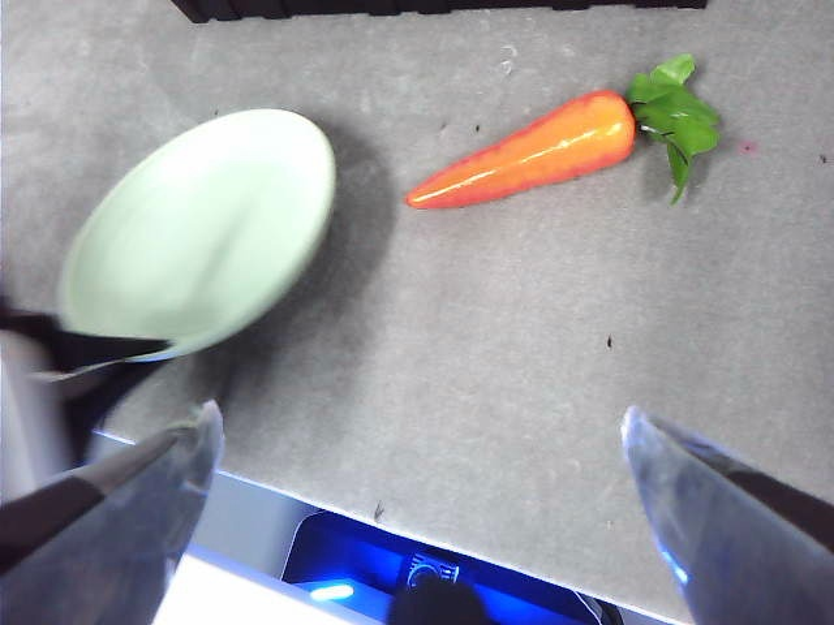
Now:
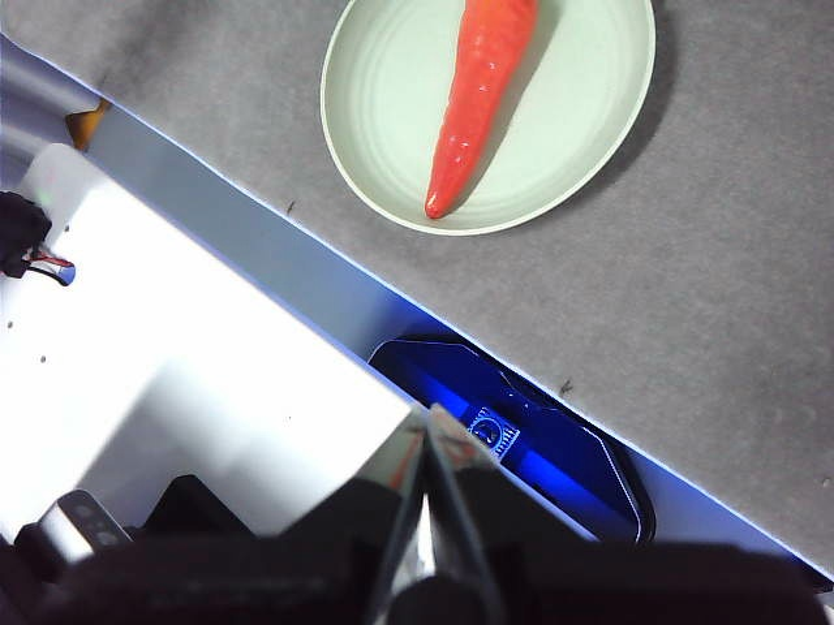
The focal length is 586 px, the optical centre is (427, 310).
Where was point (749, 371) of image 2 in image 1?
[518, 443]
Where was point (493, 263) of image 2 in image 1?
[290, 416]
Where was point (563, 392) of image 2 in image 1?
[377, 516]
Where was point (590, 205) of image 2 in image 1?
[357, 340]
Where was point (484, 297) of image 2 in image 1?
[289, 450]
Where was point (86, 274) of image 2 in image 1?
out of view
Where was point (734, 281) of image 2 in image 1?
[482, 370]
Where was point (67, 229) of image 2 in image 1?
out of view
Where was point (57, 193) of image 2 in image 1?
out of view
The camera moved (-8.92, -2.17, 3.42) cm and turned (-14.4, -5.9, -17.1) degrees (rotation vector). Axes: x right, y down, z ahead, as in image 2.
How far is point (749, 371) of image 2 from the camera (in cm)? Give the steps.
Same point in image 1: (518, 443)
Lens distortion: small
With the camera's turn undone = (518, 443) rotated by (14.4, 5.9, 17.1) degrees = (555, 326)
Shift in x = 555 − 749 = -194 px
Pixels from centre = 555 − 427 = 128 px
Depth = (focal length × move right − pixels from centre × move ahead) / shift = (586 × (-8.92) − 128 × 3.42) / (-194) = (-5227.12 − 437.76) / (-194) = -5664.88 / (-194) = 29.2 cm
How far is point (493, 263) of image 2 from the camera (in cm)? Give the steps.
Same point in image 1: (290, 416)
Lens distortion: small
With the camera's turn undone = (290, 416) rotated by (14.4, 5.9, 17.1) degrees = (350, 234)
Shift in x = 350 − 493 = -143 px
Pixels from centre = 350 − 427 = -77 px
Depth = (focal length × move right − pixels from centre × move ahead) / shift = (586 × (-8.92) − (-77) × 3.42) / (-143) = (-5227.12 − (-263.34)) / (-143) = -4963.78 / (-143) = 34.7 cm
